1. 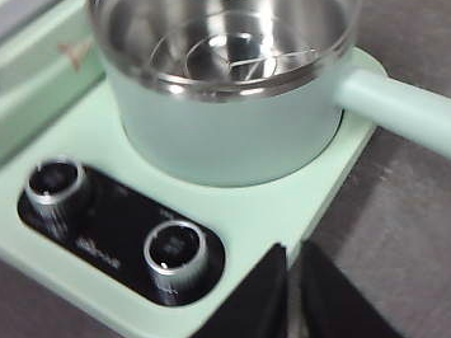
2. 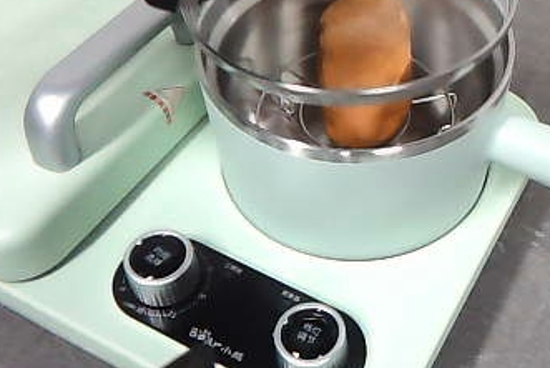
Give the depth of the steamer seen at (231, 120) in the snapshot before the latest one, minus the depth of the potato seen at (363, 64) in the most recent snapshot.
-0.058 m
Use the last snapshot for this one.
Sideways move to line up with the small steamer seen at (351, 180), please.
0.017 m left
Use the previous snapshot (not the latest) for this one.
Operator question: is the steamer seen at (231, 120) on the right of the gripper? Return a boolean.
false
